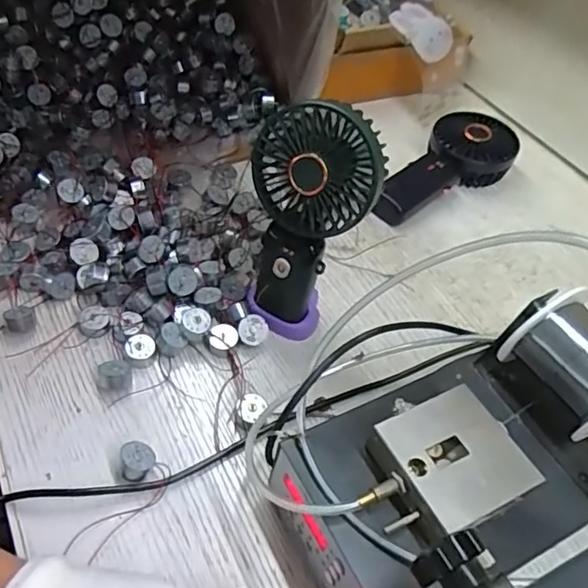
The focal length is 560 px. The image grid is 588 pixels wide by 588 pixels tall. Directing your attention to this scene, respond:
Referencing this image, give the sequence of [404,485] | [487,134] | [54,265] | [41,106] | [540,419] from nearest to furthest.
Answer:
1. [404,485]
2. [540,419]
3. [54,265]
4. [41,106]
5. [487,134]

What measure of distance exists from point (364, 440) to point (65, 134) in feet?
1.332

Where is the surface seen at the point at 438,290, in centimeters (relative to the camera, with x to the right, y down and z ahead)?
(12.5, -0.4, 51.2)

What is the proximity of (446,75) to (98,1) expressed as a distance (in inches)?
15.21

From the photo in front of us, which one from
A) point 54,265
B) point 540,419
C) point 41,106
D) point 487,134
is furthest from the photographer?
point 487,134

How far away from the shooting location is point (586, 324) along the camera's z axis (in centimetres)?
33.9

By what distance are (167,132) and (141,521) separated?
36.6 centimetres

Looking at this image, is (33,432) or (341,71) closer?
(33,432)

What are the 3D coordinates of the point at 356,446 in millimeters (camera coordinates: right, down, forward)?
(35, 87, 331)

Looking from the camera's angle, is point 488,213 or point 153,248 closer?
point 153,248

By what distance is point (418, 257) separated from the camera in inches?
21.19

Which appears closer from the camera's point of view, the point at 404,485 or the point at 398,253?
the point at 404,485

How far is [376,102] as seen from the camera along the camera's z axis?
2.196ft

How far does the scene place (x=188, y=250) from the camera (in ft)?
1.522

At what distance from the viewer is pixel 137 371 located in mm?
416

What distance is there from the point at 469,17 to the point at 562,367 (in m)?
0.530

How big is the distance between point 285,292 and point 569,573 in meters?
0.260

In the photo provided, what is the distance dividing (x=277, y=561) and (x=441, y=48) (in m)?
0.538

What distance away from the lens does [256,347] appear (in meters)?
0.439

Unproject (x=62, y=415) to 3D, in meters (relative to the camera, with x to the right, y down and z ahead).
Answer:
(-0.164, 0.086, 0.384)

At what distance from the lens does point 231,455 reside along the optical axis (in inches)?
15.18

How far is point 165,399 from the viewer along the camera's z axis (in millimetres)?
407

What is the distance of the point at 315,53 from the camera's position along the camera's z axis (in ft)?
1.733
